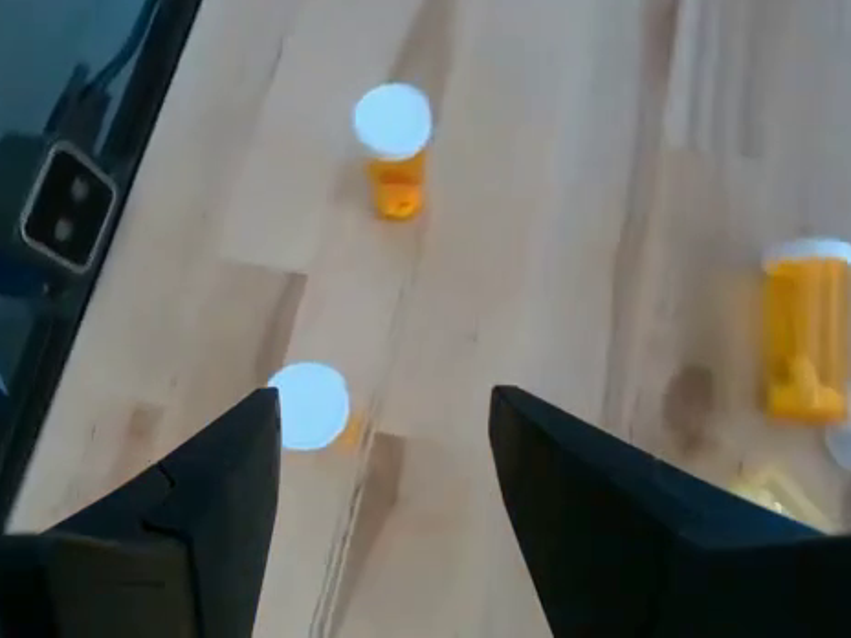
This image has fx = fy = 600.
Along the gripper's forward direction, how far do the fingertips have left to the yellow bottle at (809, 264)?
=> About 10.4 cm
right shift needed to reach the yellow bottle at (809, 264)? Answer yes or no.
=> Yes
